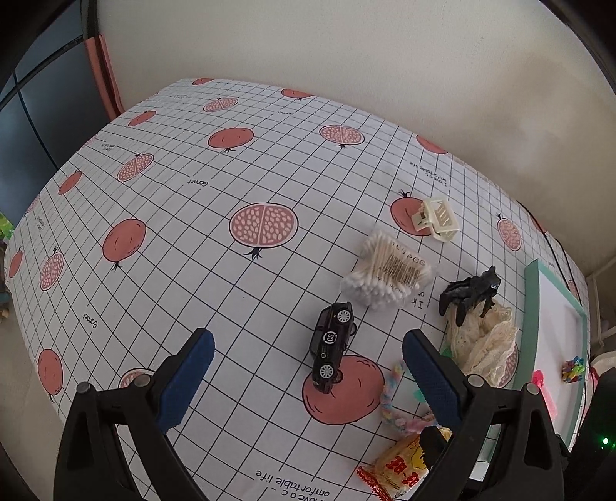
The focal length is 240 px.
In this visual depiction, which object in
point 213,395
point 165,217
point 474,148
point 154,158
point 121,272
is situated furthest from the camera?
point 474,148

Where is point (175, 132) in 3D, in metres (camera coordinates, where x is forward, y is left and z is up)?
(0.319, 0.230, 0.232)

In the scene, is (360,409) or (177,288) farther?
(177,288)

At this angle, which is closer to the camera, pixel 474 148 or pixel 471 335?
pixel 471 335

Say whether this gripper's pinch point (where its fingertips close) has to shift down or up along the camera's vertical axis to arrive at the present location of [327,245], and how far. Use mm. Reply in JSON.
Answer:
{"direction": "up", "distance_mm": 55}

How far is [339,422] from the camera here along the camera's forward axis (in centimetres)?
16.4

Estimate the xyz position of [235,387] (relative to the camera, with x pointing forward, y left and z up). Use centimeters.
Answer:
(17.0, 6.0, -10.1)

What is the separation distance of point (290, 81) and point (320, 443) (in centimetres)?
67.4

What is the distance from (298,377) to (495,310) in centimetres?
20.3

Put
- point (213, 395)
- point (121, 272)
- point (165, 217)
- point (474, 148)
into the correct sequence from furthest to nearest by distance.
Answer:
point (474, 148) → point (165, 217) → point (121, 272) → point (213, 395)

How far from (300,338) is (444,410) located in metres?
0.143

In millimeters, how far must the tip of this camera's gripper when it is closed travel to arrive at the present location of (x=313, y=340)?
50

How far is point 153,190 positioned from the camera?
0.255m

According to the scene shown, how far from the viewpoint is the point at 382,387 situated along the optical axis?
7.04 inches

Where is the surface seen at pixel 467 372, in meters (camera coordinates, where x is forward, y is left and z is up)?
(0.155, -0.139, -0.093)

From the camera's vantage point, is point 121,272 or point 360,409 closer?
point 360,409

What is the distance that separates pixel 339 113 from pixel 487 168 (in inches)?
13.75

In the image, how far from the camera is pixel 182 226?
0.235 m

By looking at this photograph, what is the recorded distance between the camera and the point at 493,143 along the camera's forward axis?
0.328 metres

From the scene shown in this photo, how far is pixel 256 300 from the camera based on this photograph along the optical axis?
20.6cm

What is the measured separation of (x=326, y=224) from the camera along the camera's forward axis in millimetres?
250

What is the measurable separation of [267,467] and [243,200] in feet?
0.885

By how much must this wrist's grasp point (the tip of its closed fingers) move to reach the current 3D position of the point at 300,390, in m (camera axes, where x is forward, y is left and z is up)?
(0.044, 0.005, -0.067)

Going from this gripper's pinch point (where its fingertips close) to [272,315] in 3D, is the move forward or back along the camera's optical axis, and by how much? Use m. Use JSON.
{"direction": "forward", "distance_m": 0.071}

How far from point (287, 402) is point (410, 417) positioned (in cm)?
11.3

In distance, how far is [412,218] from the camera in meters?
0.263

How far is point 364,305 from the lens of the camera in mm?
212
